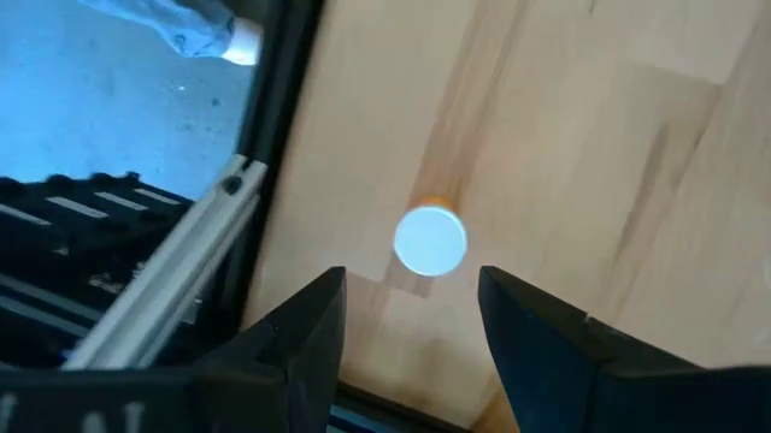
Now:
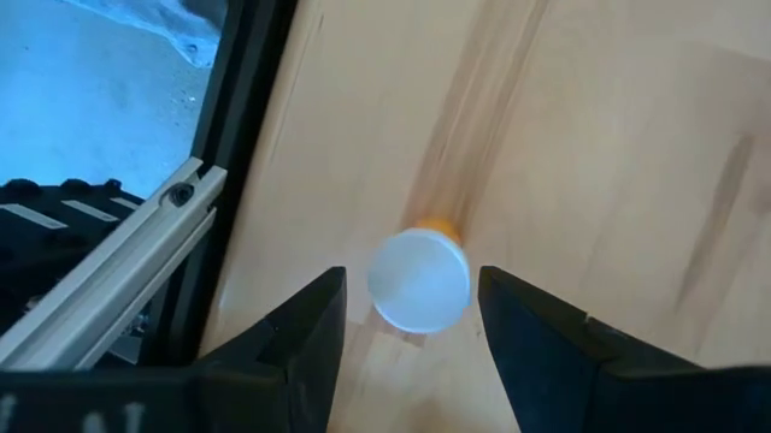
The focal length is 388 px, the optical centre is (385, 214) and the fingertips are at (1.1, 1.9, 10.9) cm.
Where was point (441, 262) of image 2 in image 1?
[445, 228]
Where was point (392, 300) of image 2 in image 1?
[409, 254]
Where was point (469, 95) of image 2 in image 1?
[459, 101]
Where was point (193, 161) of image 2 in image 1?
[238, 157]
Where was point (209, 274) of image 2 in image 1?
[251, 252]
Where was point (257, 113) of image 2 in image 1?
[288, 116]
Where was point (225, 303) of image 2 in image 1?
[266, 276]
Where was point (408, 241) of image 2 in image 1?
[424, 214]
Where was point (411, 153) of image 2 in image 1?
[415, 147]
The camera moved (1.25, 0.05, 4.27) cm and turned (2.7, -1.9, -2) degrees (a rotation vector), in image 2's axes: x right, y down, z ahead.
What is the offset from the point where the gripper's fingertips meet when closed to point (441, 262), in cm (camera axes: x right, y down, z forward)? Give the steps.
Match in image 1: (445, 228)
Lens distortion: small
Without the rotation = (445, 228) rotated by (-2.7, 1.9, 2) degrees = (458, 249)
Shift in x = 458 - 441 = 17 px
Pixels from centre = 458 - 385 = 73 px
Depth = (focal length × move right - pixels from centre × move ahead) / shift = (388 × 1.25 - 73 × 4.27) / 17 = (485 - 311.71) / 17 = 173.29 / 17 = 10.2 cm
Right of the camera = (x - centre x) × depth / focal length = (441 - 385) × 10.2 / 388 = 1.5 cm
Down from the camera = (y - centre y) × depth / focal length = (262 - 214) × 10.2 / 388 = 1.3 cm
Offset = (right, down, depth) - fingertips = (1.5, 1.3, 10.2) - (1.1, 1.9, 10.9) = (0.4, -0.6, -0.7) cm
Would the fingertips close on that exact spot? yes
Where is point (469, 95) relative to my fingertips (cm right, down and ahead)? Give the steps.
Match in image 1: (459, 101)
Lens distortion: small
Without the rotation = (459, 101) rotated by (-2.7, 1.9, 2) degrees = (475, 123)
Shift in y = 123 - 95 = 28 px
Pixels from centre = 123 - 214 = -91 px
Depth = (focal length × move down - pixels from centre × move ahead) / shift = (388 × 0.05 - (-91) × 4.27) / 28 = (19.4 - (-388.57)) / 28 = 407.97 / 28 = 14.6 cm
Right of the camera = (x - centre x) × depth / focal length = (469 - 385) × 14.6 / 388 = 3.2 cm
Down from the camera = (y - centre y) × depth / focal length = (95 - 214) × 14.6 / 388 = -4.5 cm
Offset = (right, down, depth) - fingertips = (3.2, -4.5, 14.6) - (1.1, 1.9, 10.9) = (2.1, -6.4, 3.7) cm
Would the fingertips close on that exact spot? no
